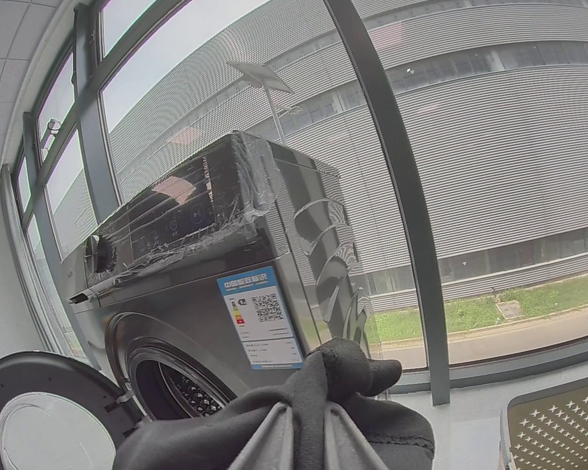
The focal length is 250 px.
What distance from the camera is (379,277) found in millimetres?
797

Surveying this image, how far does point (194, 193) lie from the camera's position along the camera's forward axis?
0.760ft

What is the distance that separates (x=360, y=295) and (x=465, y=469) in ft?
2.00

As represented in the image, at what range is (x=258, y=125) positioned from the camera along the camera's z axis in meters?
0.90

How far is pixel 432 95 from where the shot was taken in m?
0.64

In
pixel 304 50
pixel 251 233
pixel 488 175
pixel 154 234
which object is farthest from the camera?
pixel 304 50

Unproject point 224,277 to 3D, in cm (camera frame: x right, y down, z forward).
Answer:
(-6.9, 4.1, 23.6)

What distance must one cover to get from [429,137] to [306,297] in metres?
0.68

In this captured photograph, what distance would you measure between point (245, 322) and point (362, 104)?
76.4 centimetres

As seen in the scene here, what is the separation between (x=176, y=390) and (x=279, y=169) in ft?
1.83

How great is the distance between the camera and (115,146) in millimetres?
1291

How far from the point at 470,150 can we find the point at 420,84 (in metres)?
0.25

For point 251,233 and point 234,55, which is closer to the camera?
point 251,233

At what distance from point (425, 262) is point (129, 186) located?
150.8 centimetres

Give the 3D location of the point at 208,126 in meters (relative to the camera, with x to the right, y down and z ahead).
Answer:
(-0.358, -0.467, 0.989)

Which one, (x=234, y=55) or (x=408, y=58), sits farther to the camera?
(x=234, y=55)

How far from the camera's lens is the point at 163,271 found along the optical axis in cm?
26.4

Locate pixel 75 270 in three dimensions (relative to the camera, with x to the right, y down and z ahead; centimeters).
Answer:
(-43.1, 5.5, 38.7)

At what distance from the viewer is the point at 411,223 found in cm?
64.6

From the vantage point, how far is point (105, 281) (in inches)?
12.76

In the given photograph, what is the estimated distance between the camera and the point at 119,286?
1.032 ft

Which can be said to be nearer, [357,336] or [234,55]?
[357,336]

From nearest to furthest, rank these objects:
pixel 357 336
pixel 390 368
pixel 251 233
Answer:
pixel 390 368 → pixel 251 233 → pixel 357 336
